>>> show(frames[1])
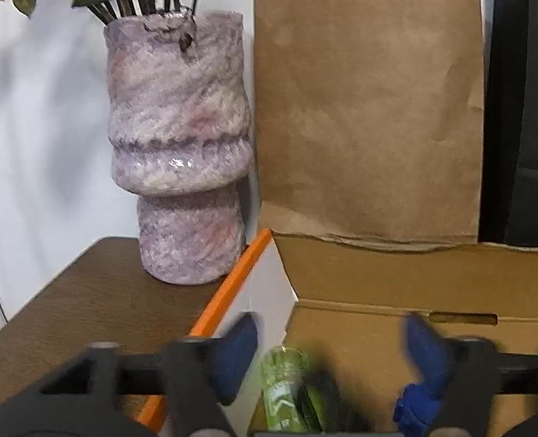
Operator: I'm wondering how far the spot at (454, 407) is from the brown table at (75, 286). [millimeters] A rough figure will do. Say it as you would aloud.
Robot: four hundred one millimetres
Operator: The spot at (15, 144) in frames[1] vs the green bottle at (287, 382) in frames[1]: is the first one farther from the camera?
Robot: yes
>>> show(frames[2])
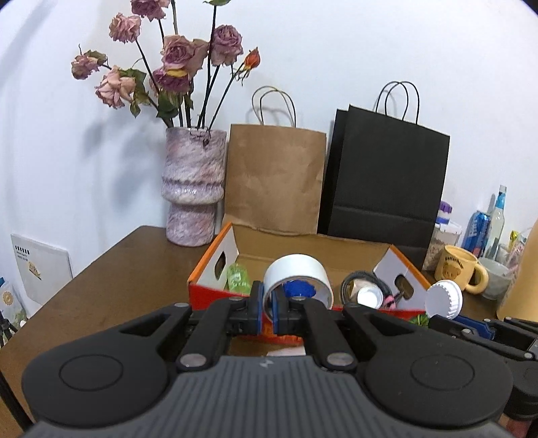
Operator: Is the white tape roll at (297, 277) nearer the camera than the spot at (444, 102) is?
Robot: yes
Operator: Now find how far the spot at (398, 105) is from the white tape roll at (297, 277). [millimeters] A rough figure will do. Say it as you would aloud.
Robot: five hundred eighty millimetres
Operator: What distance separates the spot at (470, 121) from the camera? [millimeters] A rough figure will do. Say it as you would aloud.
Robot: five hundred three millimetres
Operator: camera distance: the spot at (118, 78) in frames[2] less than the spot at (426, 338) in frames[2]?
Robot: no
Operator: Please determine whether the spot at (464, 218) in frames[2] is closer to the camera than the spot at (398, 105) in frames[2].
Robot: no
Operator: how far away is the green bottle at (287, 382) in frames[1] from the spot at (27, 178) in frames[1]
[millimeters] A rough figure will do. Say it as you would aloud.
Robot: five hundred nine millimetres
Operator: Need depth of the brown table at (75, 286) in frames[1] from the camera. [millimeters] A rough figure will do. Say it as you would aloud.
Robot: three hundred eighty-eight millimetres
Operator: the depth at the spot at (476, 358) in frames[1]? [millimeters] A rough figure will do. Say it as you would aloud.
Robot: eighty-three millimetres
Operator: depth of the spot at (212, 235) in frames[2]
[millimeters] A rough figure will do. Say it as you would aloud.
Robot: five hundred forty-six millimetres
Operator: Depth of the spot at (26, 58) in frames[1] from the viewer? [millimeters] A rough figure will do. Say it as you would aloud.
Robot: four hundred sixty-one millimetres
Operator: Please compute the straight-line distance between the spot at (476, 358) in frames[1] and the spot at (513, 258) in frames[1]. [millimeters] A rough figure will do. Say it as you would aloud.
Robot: two hundred thirty-six millimetres
